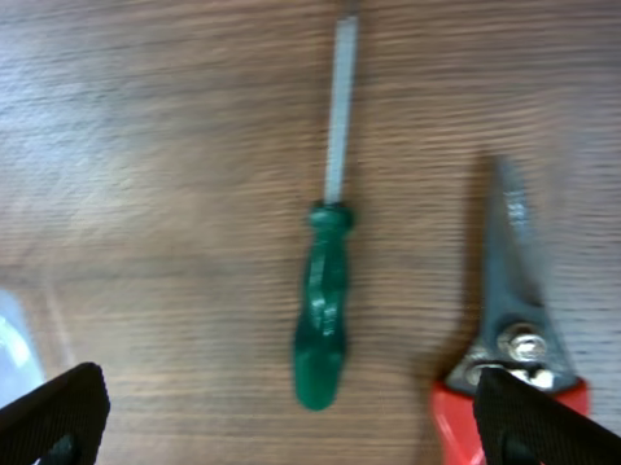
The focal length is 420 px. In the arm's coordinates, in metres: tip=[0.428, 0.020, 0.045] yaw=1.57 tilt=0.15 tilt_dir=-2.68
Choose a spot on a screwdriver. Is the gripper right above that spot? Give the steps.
Screwdriver: pixel (319, 341)
Where the gripper would land: (300, 302)
Error right in the image ~ 0.006 m
Error up in the image ~ -0.013 m
Image right, in the arm's axes = (cos(yaw), sin(yaw)) = (cos(1.57), sin(1.57)) = (0.001, 1.000)
Image up, in the arm's axes = (-sin(yaw), cos(yaw)) = (-1.000, 0.001)
Move = error right * image right + error up * image up = 0.006 * (0.001, 1.000) + (-0.013) * (-1.000, 0.001) = (0.013, 0.006) m
Target = tip + move = (0.428, 0.020) + (0.013, 0.006) = (0.441, 0.026) m
Length of the move = sqrt(0.013**2 + 0.006**2) = 0.014 m
Lined up (within 0.02 m)? 0.014 < 0.02, so yes
